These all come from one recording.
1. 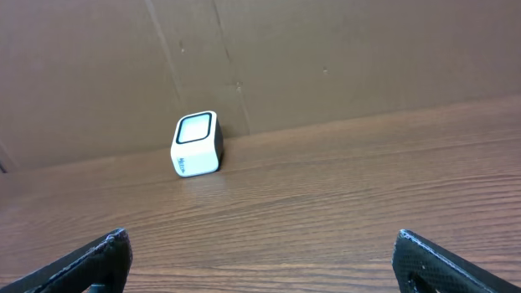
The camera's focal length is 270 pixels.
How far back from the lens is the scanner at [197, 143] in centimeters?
Approx. 52.7 centimeters
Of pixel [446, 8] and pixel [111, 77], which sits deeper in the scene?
Pixel [111, 77]
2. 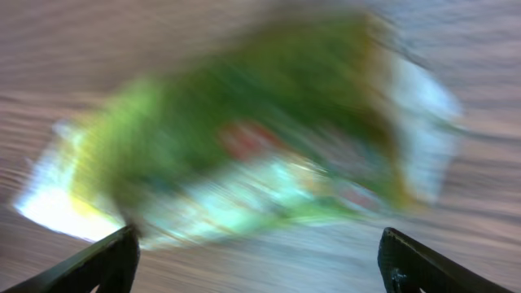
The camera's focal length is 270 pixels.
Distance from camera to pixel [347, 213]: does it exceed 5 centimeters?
Yes
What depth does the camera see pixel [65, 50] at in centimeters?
Approx. 13.7 centimeters
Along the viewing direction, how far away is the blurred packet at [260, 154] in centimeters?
Approx. 11.5 centimeters
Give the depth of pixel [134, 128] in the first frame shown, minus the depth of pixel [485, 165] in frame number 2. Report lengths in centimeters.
62.3 centimeters
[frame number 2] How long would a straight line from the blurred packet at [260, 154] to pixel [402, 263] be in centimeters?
Approx. 6.4 centimeters
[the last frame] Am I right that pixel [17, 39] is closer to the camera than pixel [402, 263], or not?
No
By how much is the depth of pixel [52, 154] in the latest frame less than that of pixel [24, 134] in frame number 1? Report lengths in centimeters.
63.1 centimeters
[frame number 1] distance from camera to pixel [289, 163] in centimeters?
Approx. 50.3 centimeters
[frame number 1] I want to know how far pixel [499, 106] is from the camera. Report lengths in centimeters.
Approx. 50.9 centimeters
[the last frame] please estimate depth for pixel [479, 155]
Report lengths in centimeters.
Approx. 9.9 centimeters
